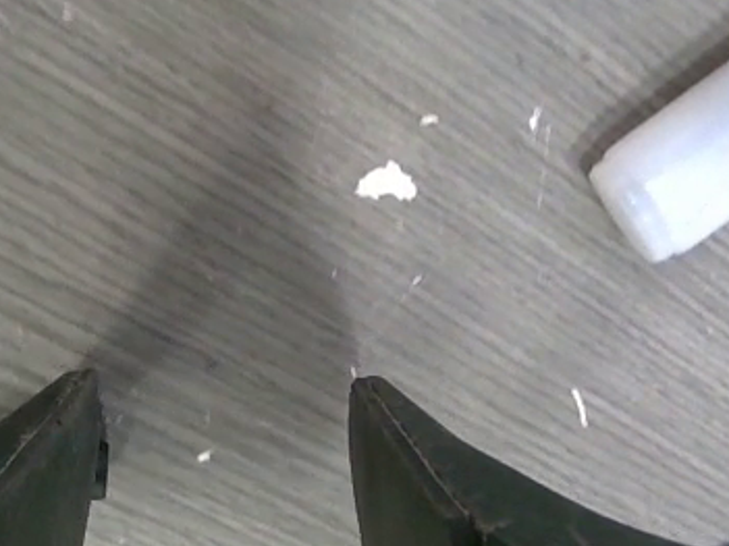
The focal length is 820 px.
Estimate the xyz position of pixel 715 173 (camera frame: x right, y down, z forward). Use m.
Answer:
(0.057, -0.016, 0.144)

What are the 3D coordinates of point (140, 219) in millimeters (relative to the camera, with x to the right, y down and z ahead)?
(-38, -9, 135)

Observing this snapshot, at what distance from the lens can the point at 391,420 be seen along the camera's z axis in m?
0.12

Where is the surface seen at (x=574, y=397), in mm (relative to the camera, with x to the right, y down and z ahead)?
(42, 25, 172)

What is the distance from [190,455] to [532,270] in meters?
0.07

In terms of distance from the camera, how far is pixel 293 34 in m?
0.13

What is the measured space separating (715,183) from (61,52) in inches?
4.26

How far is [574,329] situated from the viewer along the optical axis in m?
0.17

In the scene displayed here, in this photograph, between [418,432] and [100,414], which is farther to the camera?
[100,414]

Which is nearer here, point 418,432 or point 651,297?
point 418,432

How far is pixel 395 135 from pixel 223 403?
59mm

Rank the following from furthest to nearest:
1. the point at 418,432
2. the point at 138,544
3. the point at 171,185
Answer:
the point at 138,544, the point at 171,185, the point at 418,432

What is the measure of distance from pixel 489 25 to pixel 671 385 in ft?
0.28

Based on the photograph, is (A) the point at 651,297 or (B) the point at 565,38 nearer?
(B) the point at 565,38

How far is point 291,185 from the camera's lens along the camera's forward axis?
0.14 meters

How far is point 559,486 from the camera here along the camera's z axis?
180mm

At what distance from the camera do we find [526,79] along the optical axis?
144mm

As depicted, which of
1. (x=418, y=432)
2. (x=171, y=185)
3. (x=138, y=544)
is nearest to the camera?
(x=418, y=432)

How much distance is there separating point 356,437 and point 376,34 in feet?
0.22

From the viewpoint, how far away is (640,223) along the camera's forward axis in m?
0.15

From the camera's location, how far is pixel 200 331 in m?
0.15

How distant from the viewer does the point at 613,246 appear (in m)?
0.16

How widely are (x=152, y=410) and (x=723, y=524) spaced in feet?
0.43
